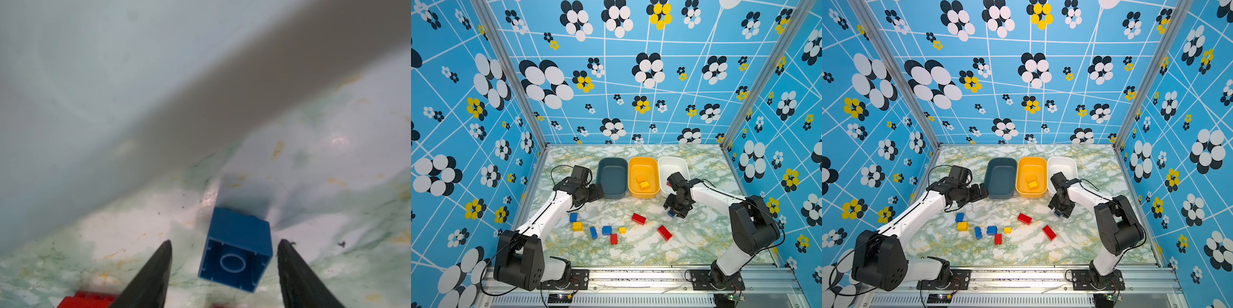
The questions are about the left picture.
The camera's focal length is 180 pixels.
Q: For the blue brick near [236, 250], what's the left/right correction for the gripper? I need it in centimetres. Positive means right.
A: 0.8
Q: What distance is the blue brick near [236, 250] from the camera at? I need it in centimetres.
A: 8.9
